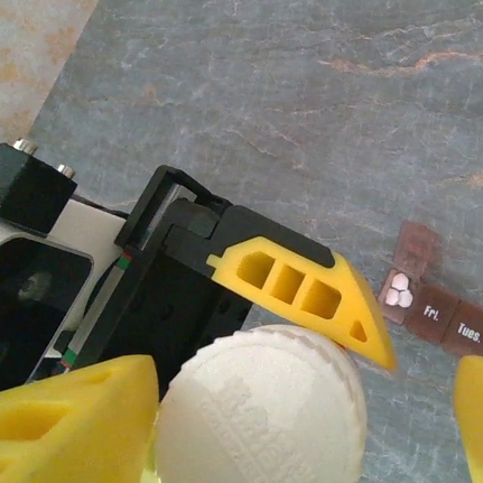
Query: Which side of the image has the containers located at column 440, row 307 in it, right or left?
Result: right
Query: Turned upside down, would this picture show the end lid located at column 418, row 250 on the gripper's right?
Result: no
